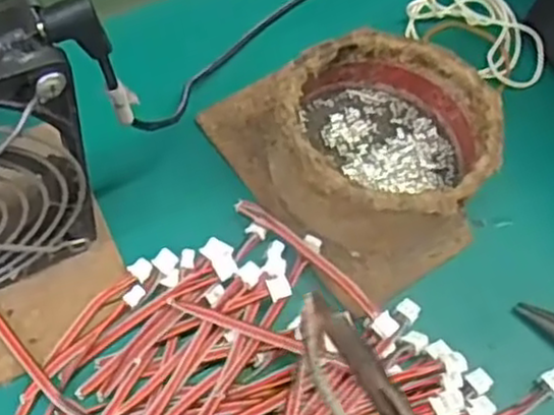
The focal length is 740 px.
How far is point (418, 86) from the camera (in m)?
0.28
